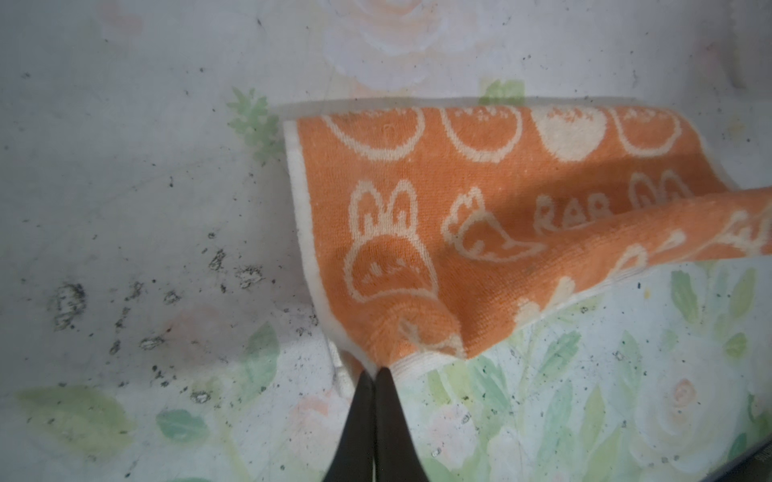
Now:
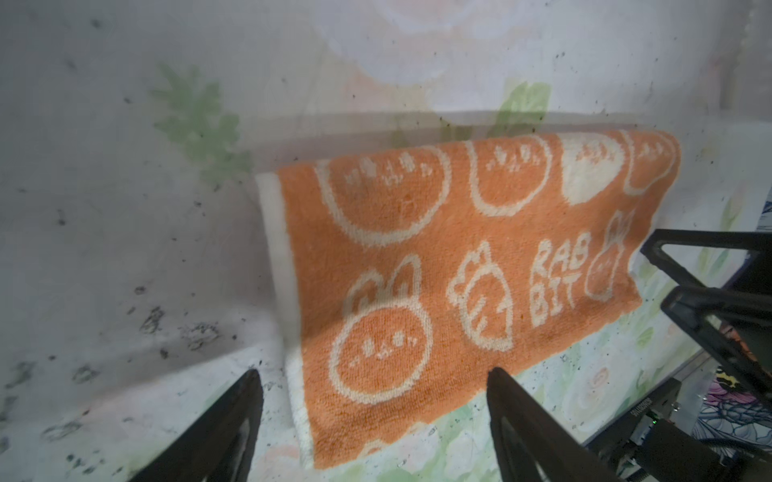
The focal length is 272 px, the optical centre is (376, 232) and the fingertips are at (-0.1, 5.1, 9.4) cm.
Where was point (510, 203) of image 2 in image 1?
[490, 148]
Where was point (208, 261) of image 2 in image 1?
[256, 217]
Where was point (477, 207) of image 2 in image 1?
[458, 149]
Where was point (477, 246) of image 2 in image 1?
[467, 190]
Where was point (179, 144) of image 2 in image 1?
[241, 135]
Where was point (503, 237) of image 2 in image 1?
[494, 187]
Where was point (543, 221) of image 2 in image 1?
[535, 175]
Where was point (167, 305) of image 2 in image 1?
[228, 249]
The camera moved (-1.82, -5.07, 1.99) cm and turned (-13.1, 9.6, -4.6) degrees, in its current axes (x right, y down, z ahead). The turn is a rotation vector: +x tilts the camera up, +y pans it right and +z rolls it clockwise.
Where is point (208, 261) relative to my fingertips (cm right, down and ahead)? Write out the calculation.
Same point in image 1: (256, 217)
Lens distortion: small
With the camera's turn undone = (256, 217) rotated by (13.1, -9.6, 4.6) degrees = (194, 135)
Disparity in y = 135 - 261 = -126 px
Pixels from centre = 135 - 232 = -97 px
Depth = (focal length * move down - pixels from centre * move ahead) / disparity = (272 * (-5.07) - (-97) * 1.99) / (-126) = (-1379.04 - (-193.03)) / (-126) = -1186.01 / (-126) = 9.4 cm
Right of the camera = (x - centre x) * depth / focal length = (208 - 376) * 9.4 / 272 = -5.8 cm
Down from the camera = (y - centre y) * depth / focal length = (261 - 232) * 9.4 / 272 = 1.0 cm
Offset = (right, down, depth) - fingertips = (-5.8, 1.0, 9.4) - (-0.1, 5.1, 9.4) = (-5.7, -4.1, 0.0) cm
Would closing now pinch that exact spot? no
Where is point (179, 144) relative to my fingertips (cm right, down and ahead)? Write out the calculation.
Same point in image 1: (241, 135)
Lens distortion: small
With the camera's turn undone = (241, 135) rotated by (13.1, -9.6, 4.6) degrees = (168, 24)
Disparity in y = 24 - 144 = -120 px
Pixels from centre = 24 - 232 = -208 px
Depth = (focal length * move down - pixels from centre * move ahead) / disparity = (272 * (-5.07) - (-208) * 1.99) / (-120) = (-1379.04 - (-413.92)) / (-120) = -965.12 / (-120) = 8.0 cm
Right of the camera ≈ -5.8 cm
Down from the camera ≈ -2.4 cm
Offset = (right, down, depth) - fingertips = (-5.8, -2.4, 8.0) - (-0.1, 5.1, 9.4) = (-5.7, -7.5, -1.4) cm
Would closing now pinch that exact spot? no
